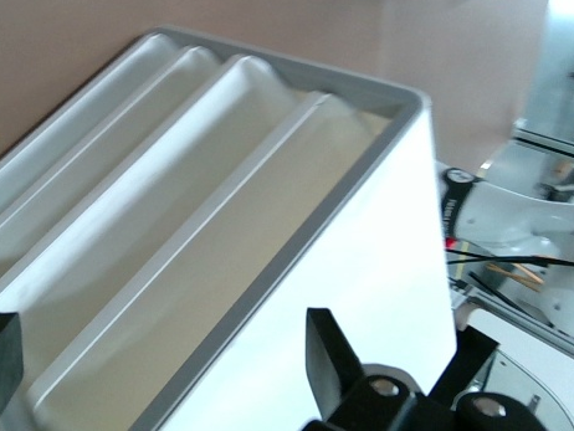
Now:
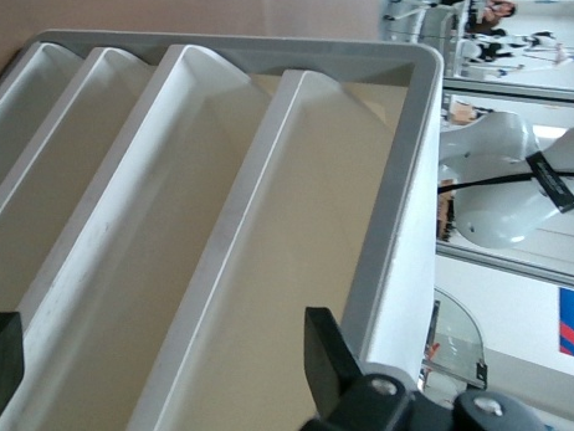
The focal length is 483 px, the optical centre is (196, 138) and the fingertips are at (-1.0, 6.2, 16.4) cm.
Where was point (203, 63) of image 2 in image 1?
[257, 73]
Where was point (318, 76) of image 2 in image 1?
[337, 100]
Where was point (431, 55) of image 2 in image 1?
[421, 99]
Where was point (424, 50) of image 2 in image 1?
[415, 95]
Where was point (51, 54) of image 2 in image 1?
[158, 44]
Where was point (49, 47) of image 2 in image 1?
[158, 39]
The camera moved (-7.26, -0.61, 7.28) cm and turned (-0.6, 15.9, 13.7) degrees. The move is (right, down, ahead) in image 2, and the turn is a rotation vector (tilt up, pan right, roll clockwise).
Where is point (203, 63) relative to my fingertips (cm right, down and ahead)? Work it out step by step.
Match in image 1: (257, 73)
Lens distortion: small
Corrected for the turn = (257, 73) rotated by (0.6, -15.9, -13.7) degrees = (105, 71)
Disparity in x = 105 - 203 = -98 px
Pixels from centre = 105 - 196 = -91 px
Depth = (focal length * move right - pixels from centre * move ahead) / disparity = (483 * (-7.26) - (-91) * 7.28) / (-98) = (-3506.58 - (-662.48)) / (-98) = -2844.1 / (-98) = 29.0 cm
Right of the camera = (x - centre x) * depth / focal length = (203 - 196) * 29.0 / 483 = 0.4 cm
Down from the camera = (y - centre y) * depth / focal length = (63 - 138) * 29.0 / 483 = -4.5 cm
Offset = (right, down, depth) - fingertips = (0.4, -4.5, 29.0) - (-1.0, 6.2, 16.4) = (1.4, -10.7, 12.6) cm
Between the fingers? no
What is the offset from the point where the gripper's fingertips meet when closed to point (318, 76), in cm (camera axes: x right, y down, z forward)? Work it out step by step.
Match in image 1: (337, 100)
Lens distortion: small
Corrected for the turn = (337, 100) rotated by (0.6, -15.9, -13.7) degrees = (187, 81)
Disparity in x = 187 - 318 = -131 px
Pixels from centre = 187 - 196 = -9 px
Depth = (focal length * move right - pixels from centre * move ahead) / disparity = (483 * (-7.26) - (-9) * 7.28) / (-131) = (-3506.58 - (-65.52)) / (-131) = -3441.06 / (-131) = 26.3 cm
Right of the camera = (x - centre x) * depth / focal length = (318 - 196) * 26.3 / 483 = 6.6 cm
Down from the camera = (y - centre y) * depth / focal length = (76 - 138) * 26.3 / 483 = -3.4 cm
Offset = (right, down, depth) - fingertips = (6.6, -3.4, 26.3) - (-1.0, 6.2, 16.4) = (7.6, -9.6, 9.9) cm
Between the fingers? no
